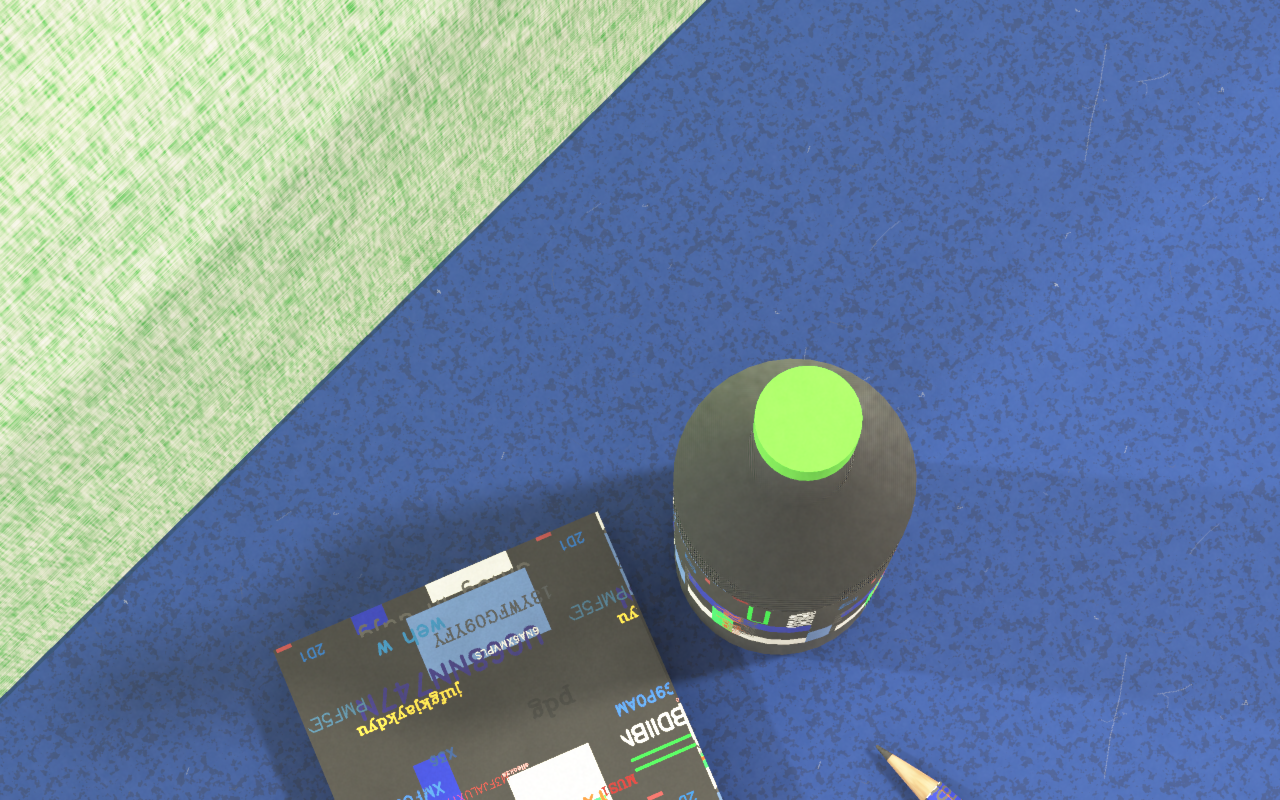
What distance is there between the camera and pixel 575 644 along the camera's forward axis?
1.206 meters

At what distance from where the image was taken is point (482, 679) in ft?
3.950

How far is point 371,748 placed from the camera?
1.200 metres

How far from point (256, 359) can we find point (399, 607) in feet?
2.067

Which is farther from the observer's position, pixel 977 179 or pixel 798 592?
pixel 977 179

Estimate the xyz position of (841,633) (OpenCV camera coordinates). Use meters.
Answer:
(0.074, 0.085, 1.228)

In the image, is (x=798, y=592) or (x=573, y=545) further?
(x=573, y=545)

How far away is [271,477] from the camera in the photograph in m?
1.240

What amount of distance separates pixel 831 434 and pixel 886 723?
30.8 centimetres

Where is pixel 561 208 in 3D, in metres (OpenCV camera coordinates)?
(-0.029, -0.072, 1.256)

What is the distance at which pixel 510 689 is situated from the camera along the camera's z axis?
1203 millimetres

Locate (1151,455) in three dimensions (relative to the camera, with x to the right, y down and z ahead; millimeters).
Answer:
(188, 20, 1237)

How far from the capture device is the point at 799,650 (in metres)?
1.218

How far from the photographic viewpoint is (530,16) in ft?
5.647

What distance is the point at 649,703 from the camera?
1.202 metres

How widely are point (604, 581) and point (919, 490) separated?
12.3 centimetres

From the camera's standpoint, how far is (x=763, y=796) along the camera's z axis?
121.8 cm

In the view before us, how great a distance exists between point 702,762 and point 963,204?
232mm

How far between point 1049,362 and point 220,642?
0.322 metres

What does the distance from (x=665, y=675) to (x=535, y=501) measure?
0.085 m
